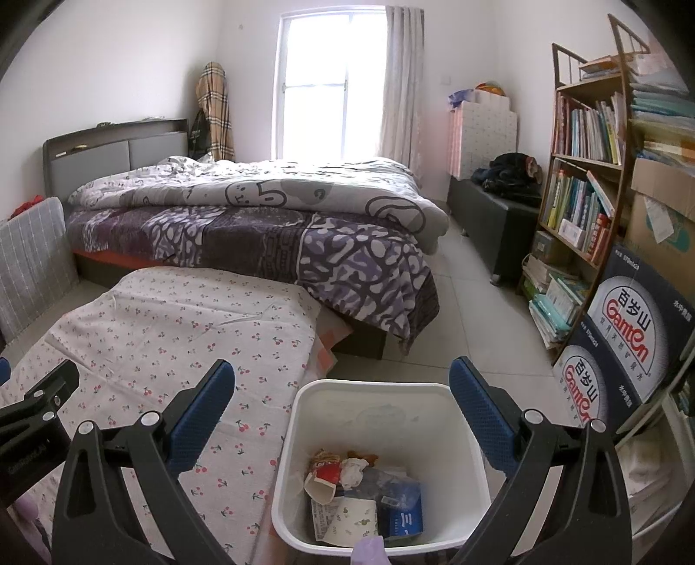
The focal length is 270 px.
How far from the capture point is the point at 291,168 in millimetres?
1360

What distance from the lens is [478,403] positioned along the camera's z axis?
81mm

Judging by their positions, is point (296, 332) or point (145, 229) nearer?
point (296, 332)

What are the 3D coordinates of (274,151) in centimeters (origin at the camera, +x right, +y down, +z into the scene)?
(-70.2, -142.1, 246.4)

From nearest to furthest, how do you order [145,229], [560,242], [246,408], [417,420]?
[246,408] → [417,420] → [145,229] → [560,242]

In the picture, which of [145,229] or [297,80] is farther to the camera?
[297,80]

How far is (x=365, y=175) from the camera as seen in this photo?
45.51 inches

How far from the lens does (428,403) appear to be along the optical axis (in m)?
0.34

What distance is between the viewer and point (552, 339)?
66.2 centimetres

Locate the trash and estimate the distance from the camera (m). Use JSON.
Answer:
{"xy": [361, 491], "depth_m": 0.330}

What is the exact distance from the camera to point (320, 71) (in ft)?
6.56

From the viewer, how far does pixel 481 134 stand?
60.27 inches

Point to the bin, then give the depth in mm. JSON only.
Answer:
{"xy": [287, 478], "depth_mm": 220}

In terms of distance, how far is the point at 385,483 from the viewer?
0.35m

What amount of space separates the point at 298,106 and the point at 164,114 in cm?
132.9

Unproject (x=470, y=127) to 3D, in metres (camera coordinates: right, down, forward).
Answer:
(0.929, -1.165, 1.523)

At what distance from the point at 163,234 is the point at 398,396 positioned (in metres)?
0.73

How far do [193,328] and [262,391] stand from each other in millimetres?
182

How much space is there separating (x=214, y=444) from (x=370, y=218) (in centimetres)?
56.8
